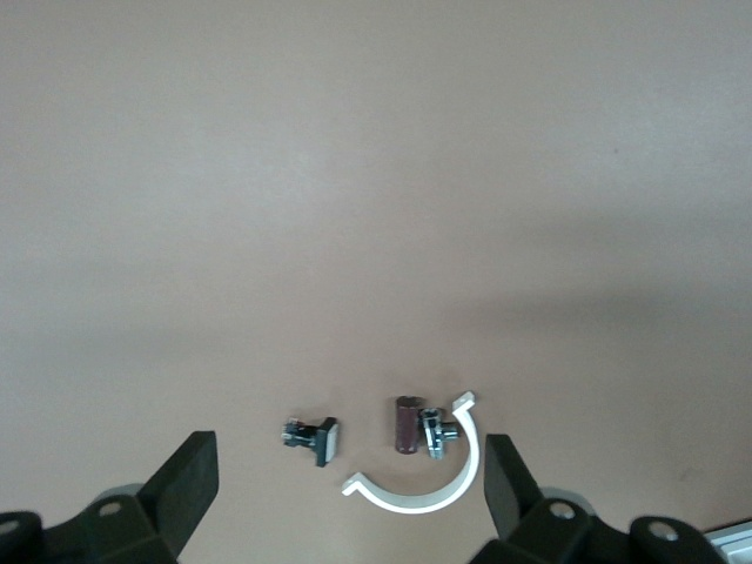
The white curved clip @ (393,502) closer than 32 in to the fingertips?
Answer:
Yes
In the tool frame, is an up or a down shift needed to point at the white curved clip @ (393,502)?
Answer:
Down
